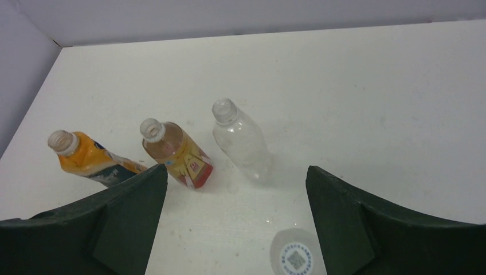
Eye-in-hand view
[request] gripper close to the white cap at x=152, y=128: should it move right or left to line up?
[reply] Left
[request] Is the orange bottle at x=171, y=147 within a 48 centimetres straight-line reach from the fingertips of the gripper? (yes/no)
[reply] Yes
